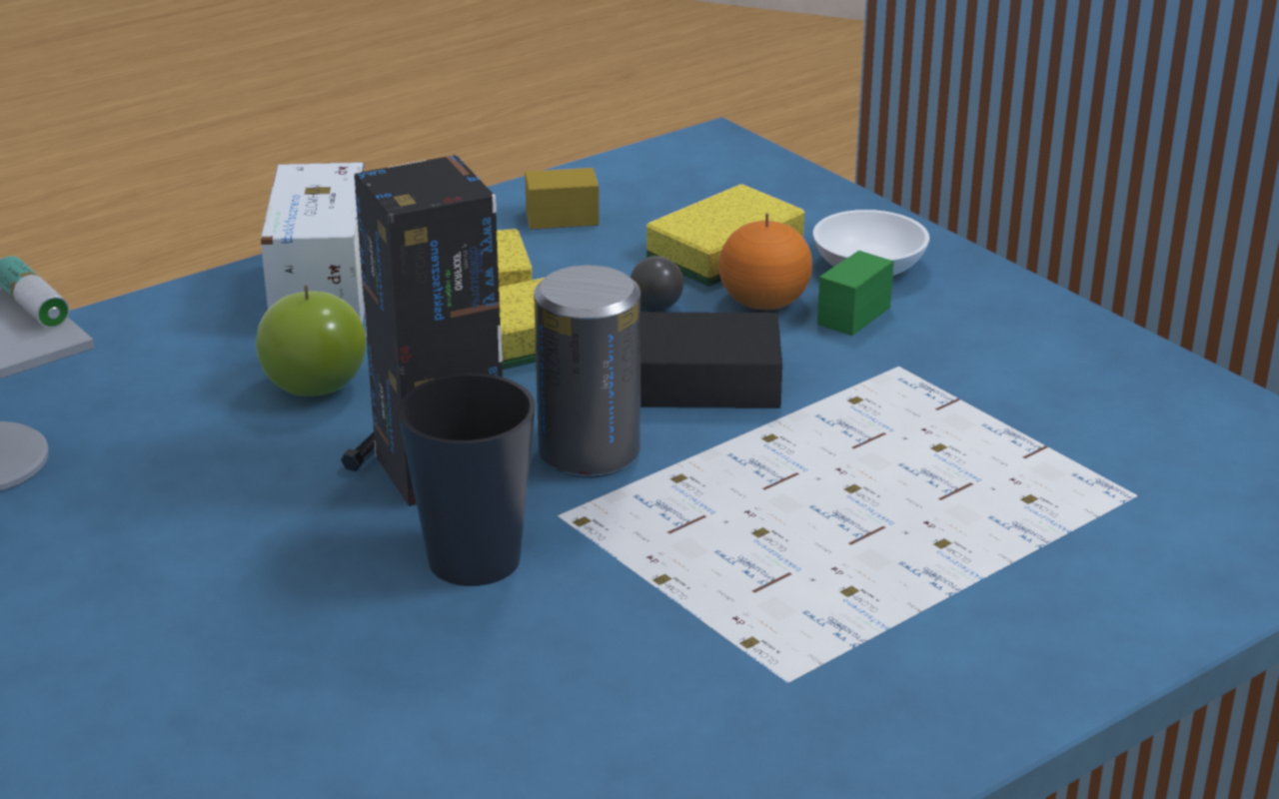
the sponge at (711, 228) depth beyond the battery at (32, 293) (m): 0.29
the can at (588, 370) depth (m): 1.24
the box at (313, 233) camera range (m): 1.41
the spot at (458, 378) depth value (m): 1.18
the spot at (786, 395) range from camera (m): 1.37
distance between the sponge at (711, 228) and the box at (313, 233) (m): 0.31
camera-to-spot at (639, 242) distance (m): 1.58
